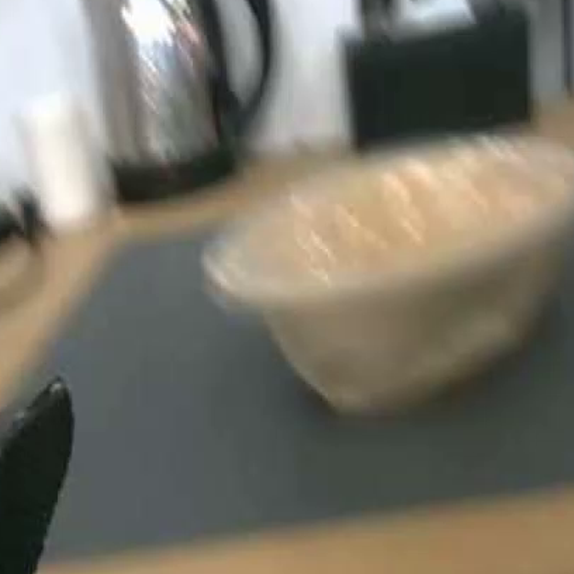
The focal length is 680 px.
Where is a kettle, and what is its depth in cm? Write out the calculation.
Pixel: (175, 113)
Edges: (94, 58), (273, 27)
Size in the image = sqrt((273 - 94)^2 + (58 - 27)^2) = 182 px
Actual size: about 19.6 cm
Depth = focal length * actual size / size in the image = 680 * 19.6 / 182 = 73.2 cm
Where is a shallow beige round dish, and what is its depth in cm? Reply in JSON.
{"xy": [400, 268], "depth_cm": 27.9}
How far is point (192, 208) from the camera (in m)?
0.700
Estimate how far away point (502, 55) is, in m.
0.715
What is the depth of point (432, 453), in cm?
30.4
